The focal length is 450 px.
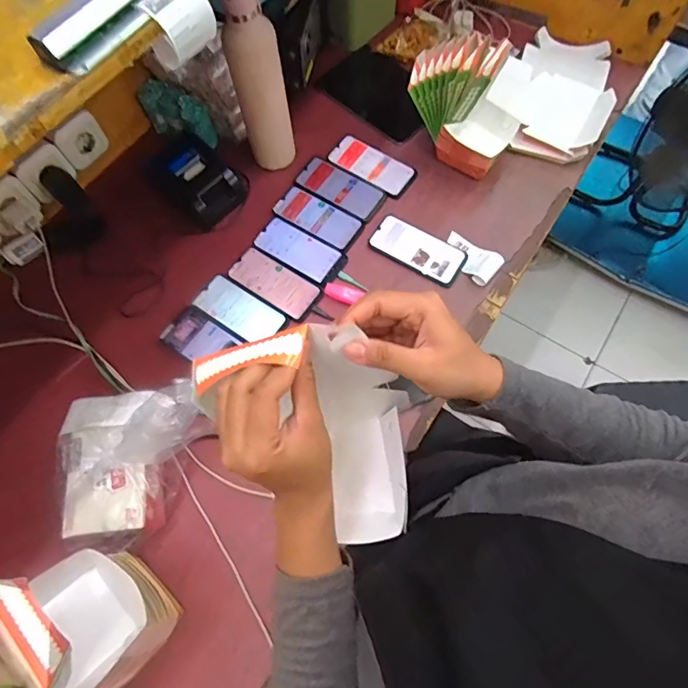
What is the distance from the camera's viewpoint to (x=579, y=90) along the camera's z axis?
87.9 centimetres

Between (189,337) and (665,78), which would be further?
(665,78)

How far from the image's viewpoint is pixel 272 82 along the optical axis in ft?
2.436

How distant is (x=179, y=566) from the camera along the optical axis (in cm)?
62.7

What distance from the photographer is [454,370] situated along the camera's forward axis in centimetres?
32.8

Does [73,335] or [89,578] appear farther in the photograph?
[73,335]

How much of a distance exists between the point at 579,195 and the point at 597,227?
0.131m

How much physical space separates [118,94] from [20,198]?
0.832 ft

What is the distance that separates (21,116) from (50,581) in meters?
0.436

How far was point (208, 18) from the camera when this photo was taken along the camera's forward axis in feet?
1.407

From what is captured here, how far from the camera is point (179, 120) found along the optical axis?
87.0 cm

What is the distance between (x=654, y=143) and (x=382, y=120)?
102.9cm

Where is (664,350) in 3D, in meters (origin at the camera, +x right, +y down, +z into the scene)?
(1.161, 0.022, 1.612)

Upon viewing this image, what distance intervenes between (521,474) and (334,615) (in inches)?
7.05

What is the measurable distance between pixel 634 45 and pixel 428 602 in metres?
1.116

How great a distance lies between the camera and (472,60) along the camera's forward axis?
0.708 meters

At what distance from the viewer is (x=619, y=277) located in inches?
61.70

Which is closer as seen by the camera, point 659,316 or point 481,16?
point 481,16

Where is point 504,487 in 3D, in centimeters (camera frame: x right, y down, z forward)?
(12.3, 11.1, 34.3)

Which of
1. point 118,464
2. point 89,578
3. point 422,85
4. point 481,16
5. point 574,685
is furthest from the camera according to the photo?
point 481,16

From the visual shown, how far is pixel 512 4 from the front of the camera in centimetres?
97.0

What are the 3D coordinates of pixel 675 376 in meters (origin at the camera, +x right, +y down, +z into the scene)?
(1.207, 0.118, 1.621)

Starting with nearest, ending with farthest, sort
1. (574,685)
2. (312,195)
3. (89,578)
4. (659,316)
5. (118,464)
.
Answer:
(574,685), (89,578), (118,464), (312,195), (659,316)
